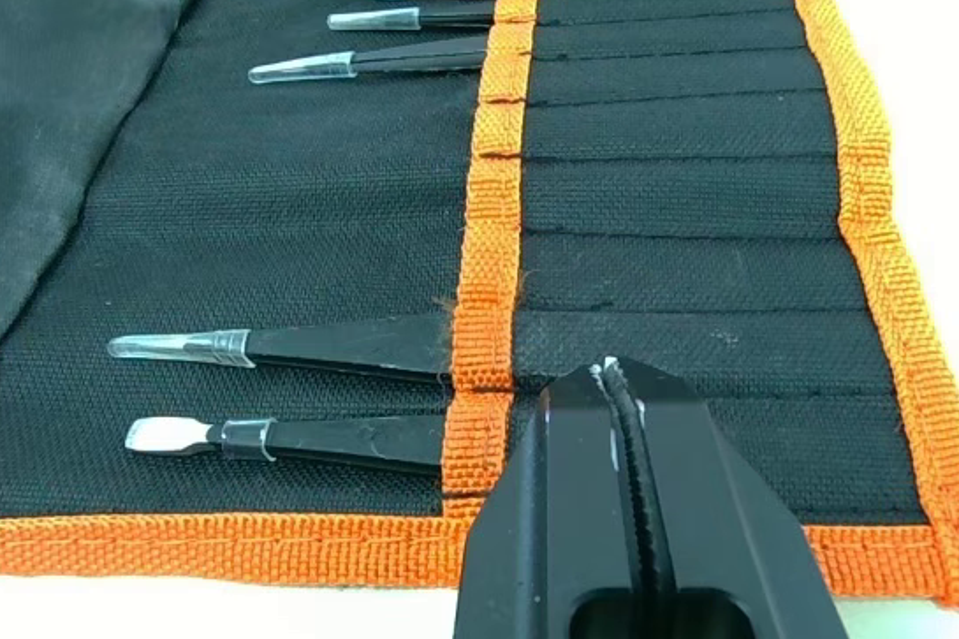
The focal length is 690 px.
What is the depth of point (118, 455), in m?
0.111
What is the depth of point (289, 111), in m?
0.156
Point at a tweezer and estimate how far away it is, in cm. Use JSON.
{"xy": [463, 53], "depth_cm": 16.0}
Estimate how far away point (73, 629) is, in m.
0.098
